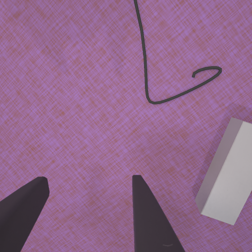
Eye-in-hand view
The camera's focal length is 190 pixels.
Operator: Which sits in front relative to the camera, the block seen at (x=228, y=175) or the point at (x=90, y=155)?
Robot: The block seen at (x=228, y=175)
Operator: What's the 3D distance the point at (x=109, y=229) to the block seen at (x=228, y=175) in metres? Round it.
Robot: 0.17 m
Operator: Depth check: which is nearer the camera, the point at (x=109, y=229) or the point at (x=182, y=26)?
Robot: The point at (x=182, y=26)
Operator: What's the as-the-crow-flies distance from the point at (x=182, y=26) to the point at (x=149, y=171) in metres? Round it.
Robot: 0.17 m
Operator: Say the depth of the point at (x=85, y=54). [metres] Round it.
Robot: 0.21 m
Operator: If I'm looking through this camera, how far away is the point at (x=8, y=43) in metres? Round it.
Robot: 0.22 m
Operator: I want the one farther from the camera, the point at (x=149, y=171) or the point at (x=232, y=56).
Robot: The point at (x=149, y=171)
